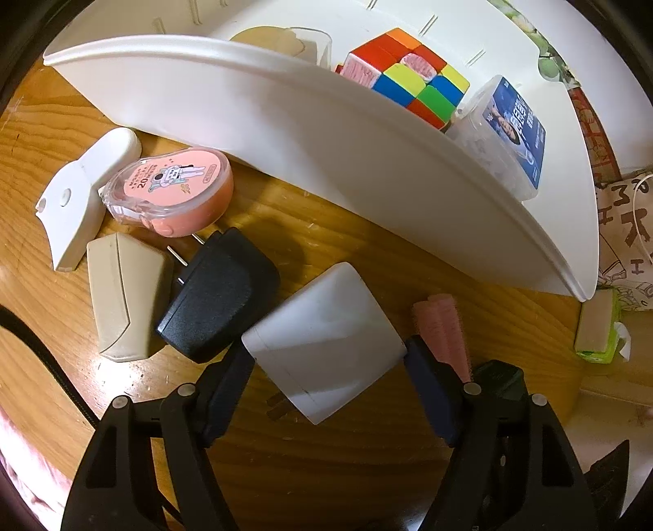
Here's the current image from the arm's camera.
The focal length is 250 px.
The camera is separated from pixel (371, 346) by 0.100 m.
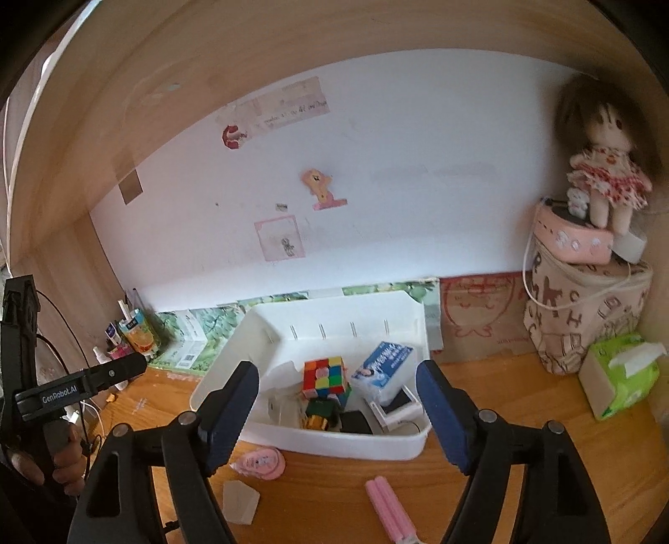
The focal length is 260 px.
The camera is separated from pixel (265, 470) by 0.264 m.
